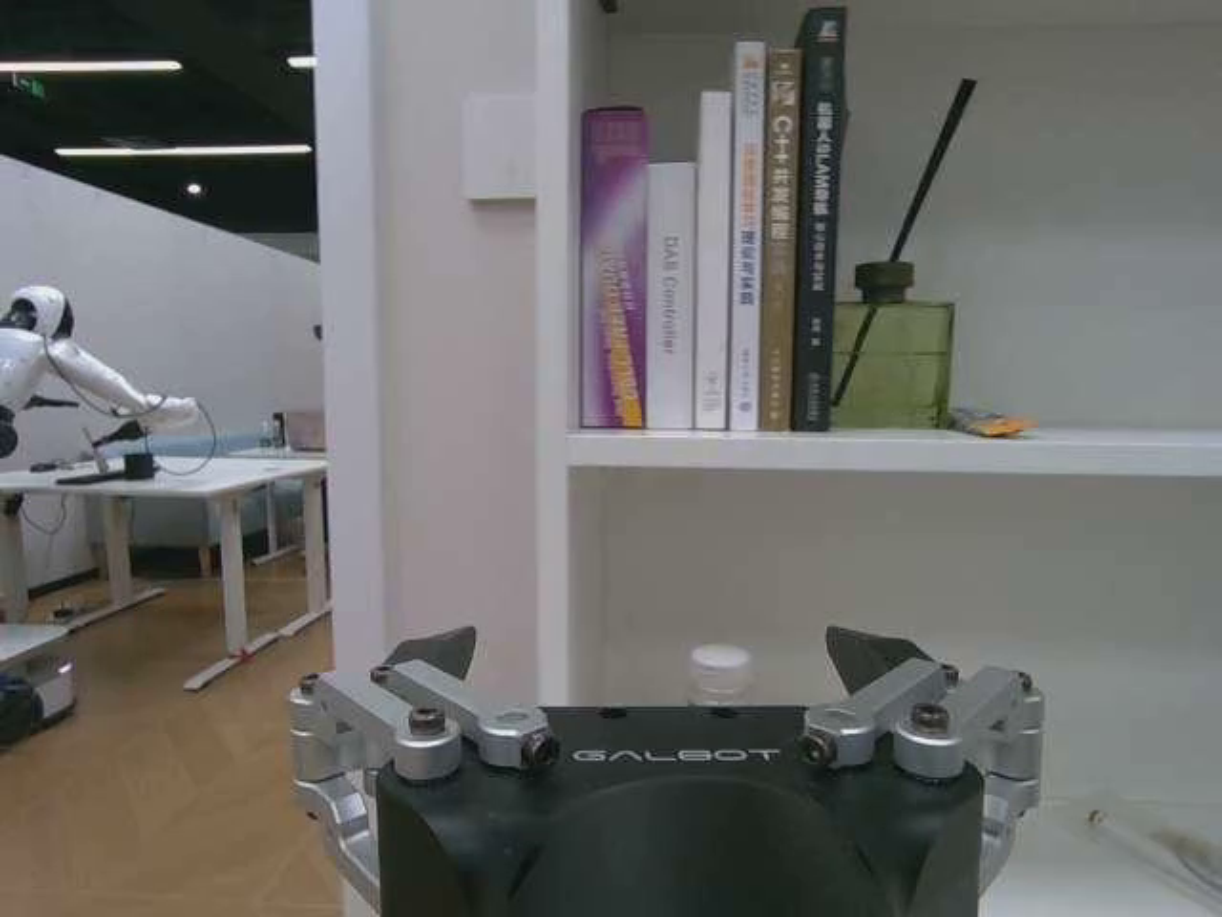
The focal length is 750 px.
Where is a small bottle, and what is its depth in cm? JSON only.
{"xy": [718, 669], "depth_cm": 46.3}
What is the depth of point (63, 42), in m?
4.271
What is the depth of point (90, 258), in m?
3.564
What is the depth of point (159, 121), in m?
4.852
